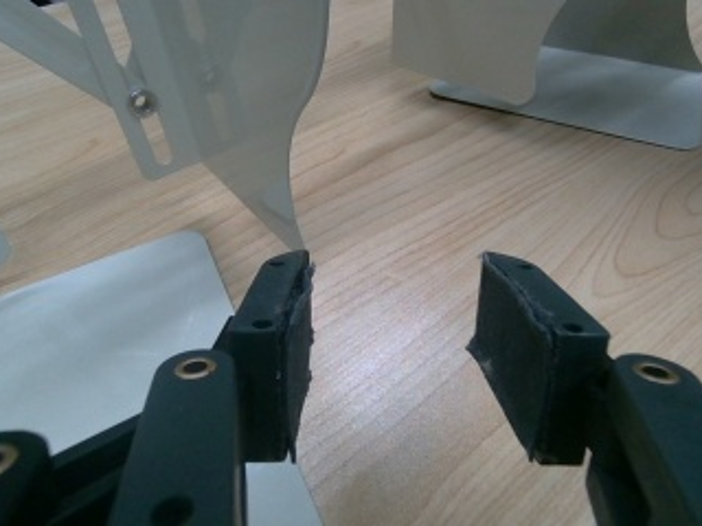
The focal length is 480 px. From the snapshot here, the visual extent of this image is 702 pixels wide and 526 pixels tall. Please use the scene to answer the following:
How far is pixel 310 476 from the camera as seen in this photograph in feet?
0.423

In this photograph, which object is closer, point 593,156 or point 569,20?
point 593,156

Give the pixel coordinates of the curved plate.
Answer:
(257,99)

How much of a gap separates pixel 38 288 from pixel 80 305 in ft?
0.071

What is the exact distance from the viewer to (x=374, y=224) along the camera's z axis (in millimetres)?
196

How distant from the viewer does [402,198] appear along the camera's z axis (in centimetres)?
20.7

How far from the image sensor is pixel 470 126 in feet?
0.799

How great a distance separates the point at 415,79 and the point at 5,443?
27.0 centimetres

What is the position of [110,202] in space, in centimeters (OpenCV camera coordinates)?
(-10.7, -2.7, 21.1)

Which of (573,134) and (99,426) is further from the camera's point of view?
(573,134)

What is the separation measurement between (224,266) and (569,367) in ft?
0.455

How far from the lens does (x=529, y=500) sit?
4.83 inches

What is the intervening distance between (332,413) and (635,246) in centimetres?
13.2

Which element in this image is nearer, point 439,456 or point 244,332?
point 244,332

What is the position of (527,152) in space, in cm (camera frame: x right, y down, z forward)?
(8.4, -5.3, 22.7)

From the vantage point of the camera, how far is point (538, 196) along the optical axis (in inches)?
8.05

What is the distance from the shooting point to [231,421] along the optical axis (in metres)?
0.059

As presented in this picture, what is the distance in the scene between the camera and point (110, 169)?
0.228 metres
